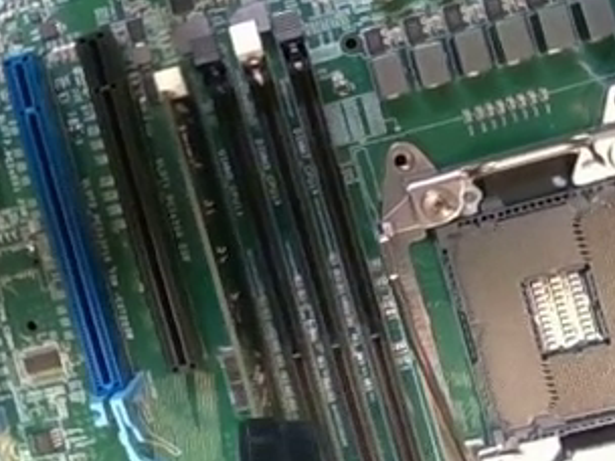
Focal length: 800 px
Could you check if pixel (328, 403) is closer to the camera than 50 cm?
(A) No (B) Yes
B
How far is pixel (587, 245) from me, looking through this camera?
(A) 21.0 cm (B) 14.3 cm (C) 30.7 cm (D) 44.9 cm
A
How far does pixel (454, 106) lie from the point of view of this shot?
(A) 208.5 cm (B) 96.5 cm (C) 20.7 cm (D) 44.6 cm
C
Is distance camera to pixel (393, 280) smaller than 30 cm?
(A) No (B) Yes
B
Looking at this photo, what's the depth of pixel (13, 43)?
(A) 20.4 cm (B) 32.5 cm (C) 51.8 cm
A
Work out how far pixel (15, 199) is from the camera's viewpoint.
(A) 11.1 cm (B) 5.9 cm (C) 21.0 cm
C
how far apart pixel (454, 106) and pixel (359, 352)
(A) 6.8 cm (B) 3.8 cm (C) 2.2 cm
A
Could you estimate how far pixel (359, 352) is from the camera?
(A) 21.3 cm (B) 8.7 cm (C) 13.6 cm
A
